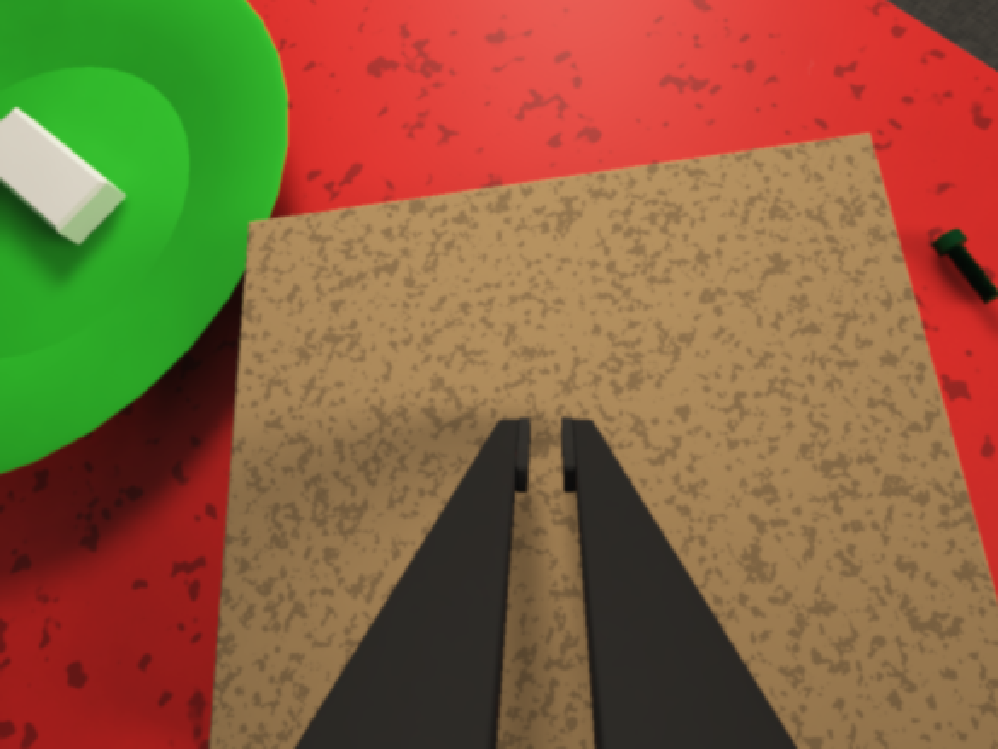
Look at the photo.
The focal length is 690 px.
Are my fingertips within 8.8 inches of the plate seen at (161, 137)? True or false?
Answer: True
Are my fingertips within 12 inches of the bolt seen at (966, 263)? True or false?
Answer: True
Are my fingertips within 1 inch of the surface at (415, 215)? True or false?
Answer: False
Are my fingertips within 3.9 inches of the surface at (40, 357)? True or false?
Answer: False
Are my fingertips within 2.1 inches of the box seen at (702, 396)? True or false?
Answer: True
